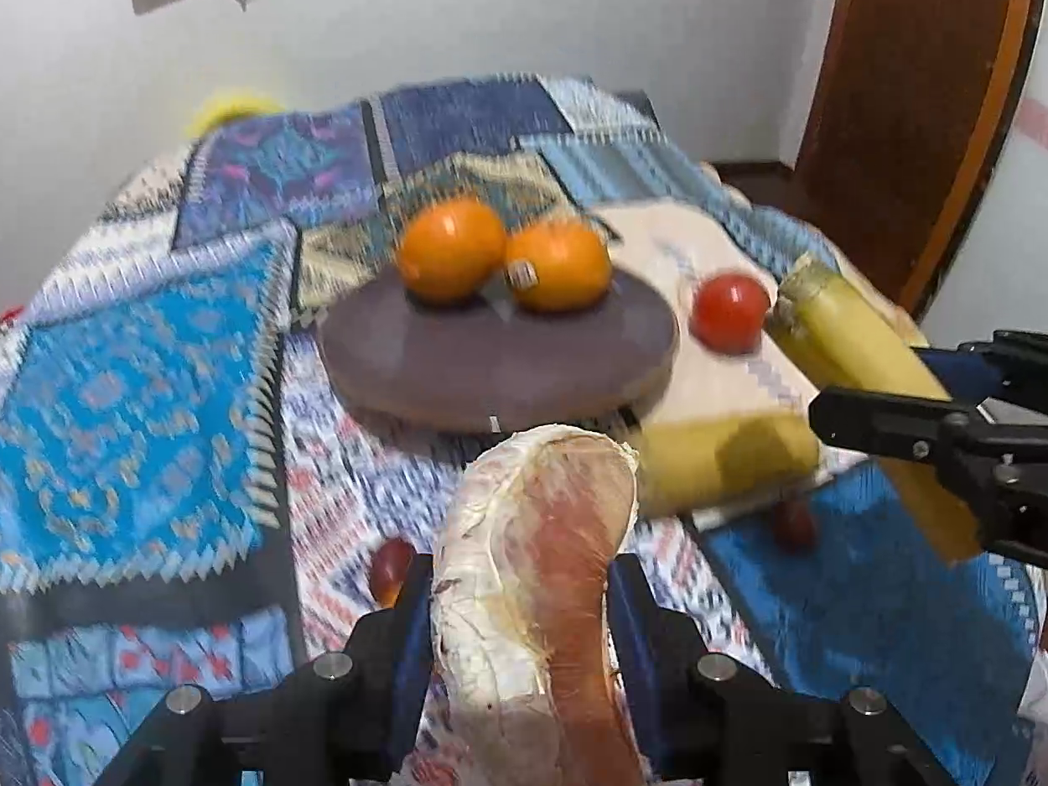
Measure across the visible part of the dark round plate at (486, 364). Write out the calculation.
Actual size: about 17.9 cm
Opposite edges: (320, 349), (673, 353)
Apparent size = sqrt((673 - 320)^2 + (353 - 349)^2) = 353 px
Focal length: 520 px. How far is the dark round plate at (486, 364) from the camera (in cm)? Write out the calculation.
Depth = focal length * actual size / apparent size = 520 * 17.9 / 353 = 26.4 cm
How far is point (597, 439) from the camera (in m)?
0.133
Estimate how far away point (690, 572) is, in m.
0.200
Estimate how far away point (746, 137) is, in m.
1.720
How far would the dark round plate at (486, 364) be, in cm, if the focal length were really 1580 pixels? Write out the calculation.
Depth = focal length * actual size / apparent size = 1580 * 17.9 / 353 = 80.1 cm
